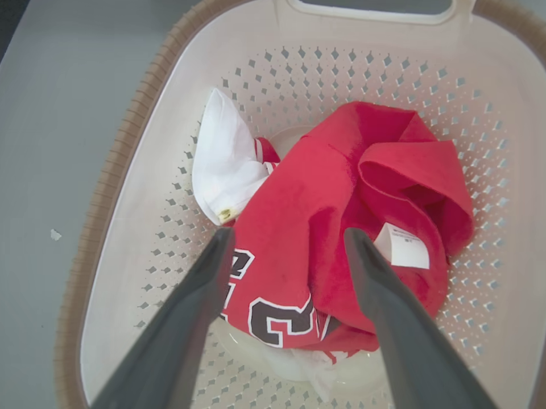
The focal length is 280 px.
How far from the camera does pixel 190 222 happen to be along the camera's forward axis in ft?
0.767

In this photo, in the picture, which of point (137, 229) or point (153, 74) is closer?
point (153, 74)

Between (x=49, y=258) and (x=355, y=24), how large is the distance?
0.428m

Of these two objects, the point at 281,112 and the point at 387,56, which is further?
the point at 281,112

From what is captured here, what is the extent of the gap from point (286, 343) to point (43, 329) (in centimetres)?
32.4

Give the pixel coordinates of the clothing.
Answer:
(331,227)

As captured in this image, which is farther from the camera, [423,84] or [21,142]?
[21,142]

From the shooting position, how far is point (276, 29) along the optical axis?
0.585 ft

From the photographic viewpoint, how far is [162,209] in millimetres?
206

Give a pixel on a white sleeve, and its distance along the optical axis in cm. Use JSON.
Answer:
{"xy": [225, 165], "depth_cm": 21.5}

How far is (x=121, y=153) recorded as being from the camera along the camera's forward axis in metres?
0.166

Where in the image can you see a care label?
(402, 246)

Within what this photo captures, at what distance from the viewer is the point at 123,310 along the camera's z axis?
0.626ft

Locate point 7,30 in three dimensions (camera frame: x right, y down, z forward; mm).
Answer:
(-432, -283, 447)

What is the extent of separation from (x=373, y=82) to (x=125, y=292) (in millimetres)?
224

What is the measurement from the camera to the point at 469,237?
16.1 cm

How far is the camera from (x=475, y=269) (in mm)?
158

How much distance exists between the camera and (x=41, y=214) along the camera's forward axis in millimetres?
384

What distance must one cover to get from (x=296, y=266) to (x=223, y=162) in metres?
0.096

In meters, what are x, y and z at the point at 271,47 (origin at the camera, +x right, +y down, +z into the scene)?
(-0.001, -0.110, 0.190)
